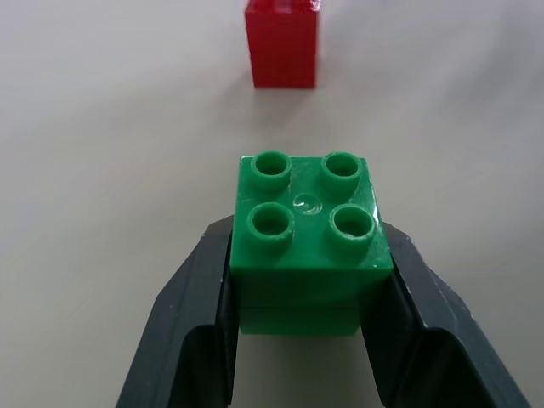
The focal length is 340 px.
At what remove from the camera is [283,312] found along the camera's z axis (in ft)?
0.250

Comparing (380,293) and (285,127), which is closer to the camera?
(380,293)

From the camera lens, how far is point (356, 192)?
0.251 feet

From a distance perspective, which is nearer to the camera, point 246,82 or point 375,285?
point 375,285

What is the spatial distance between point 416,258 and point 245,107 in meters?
0.124

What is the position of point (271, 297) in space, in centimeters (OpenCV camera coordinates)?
(0.0, 2.0, 7.2)

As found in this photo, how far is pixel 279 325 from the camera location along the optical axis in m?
0.081

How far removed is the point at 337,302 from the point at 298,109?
112 mm

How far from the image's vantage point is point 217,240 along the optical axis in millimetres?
72

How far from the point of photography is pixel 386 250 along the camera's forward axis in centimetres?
6.7

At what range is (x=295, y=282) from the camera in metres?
0.067

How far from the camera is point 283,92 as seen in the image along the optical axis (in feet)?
0.562

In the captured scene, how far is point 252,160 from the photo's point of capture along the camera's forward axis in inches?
3.19

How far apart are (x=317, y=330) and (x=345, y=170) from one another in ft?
0.130

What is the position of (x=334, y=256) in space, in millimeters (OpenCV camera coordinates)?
(12, 10, 65)

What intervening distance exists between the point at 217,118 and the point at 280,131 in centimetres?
3.4

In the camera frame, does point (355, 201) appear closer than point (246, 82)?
Yes

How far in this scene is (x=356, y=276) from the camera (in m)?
0.065

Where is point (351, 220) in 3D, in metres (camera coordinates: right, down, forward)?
(0.016, 0.003, 0.070)

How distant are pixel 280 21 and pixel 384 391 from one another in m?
0.145
